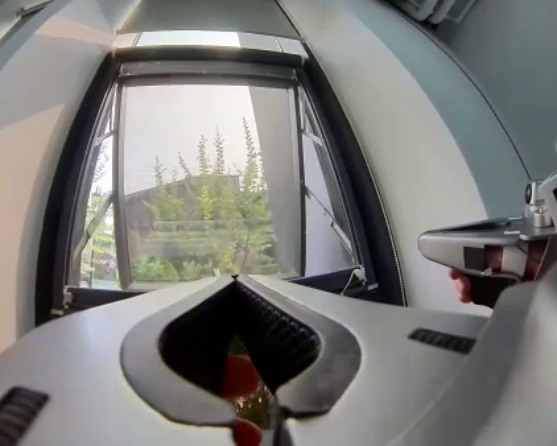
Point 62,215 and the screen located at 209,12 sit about 0.920 metres from each other.
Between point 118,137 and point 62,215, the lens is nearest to point 62,215.
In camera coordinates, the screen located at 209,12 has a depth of 0.500 metres.
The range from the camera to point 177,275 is 0.684 metres.
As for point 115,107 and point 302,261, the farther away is point 302,261.
